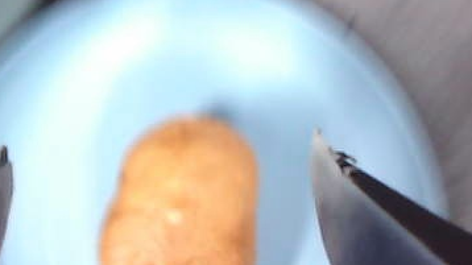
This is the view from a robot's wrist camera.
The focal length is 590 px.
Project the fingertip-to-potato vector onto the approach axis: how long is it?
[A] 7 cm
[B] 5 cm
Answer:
[B]
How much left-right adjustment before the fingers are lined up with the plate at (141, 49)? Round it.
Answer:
left: 1 cm
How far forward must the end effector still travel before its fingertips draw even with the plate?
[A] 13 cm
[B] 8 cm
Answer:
[A]
